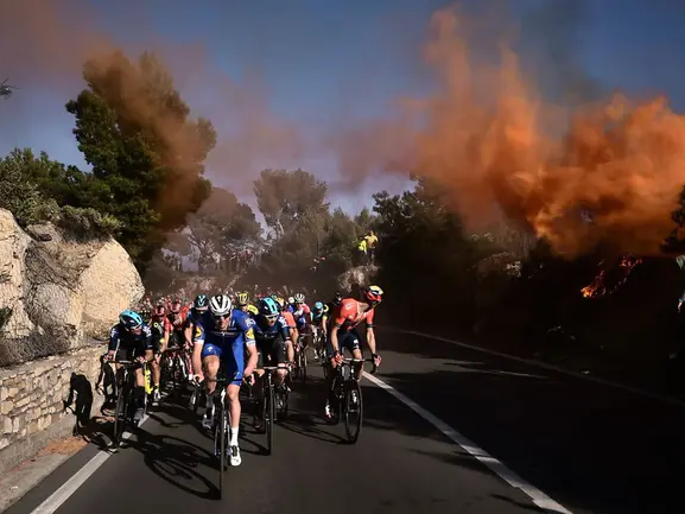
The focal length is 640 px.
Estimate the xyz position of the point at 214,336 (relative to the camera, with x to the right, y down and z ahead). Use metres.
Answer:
(-1.42, 0.88, 7.05)

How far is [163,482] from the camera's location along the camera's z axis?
19.7ft

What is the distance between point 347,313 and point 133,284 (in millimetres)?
14170

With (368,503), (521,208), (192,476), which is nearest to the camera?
(368,503)

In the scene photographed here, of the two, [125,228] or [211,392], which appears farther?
[125,228]

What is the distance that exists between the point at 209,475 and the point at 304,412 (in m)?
3.65

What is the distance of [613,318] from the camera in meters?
15.7

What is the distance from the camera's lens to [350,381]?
26.2 feet

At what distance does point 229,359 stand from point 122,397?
79.3 inches

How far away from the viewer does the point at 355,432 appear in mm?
7594

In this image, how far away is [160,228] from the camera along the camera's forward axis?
26.5 metres

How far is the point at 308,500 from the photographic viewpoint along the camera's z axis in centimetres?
535

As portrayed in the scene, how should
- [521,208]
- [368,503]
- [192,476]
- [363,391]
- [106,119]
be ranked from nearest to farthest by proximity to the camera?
[368,503]
[192,476]
[363,391]
[521,208]
[106,119]

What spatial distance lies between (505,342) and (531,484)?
1700 cm

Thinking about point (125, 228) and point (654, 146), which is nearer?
point (654, 146)

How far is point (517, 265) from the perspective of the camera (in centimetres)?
2321

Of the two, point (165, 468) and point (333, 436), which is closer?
point (165, 468)

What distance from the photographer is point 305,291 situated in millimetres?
61161

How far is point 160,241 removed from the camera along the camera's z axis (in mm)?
26777

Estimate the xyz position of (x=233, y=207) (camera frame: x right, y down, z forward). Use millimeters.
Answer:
(-12661, -5778, 73641)

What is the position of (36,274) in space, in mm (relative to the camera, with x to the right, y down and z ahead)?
(-7756, 451, 15992)

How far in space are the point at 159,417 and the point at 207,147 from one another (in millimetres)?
19334

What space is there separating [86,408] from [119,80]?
59.4ft
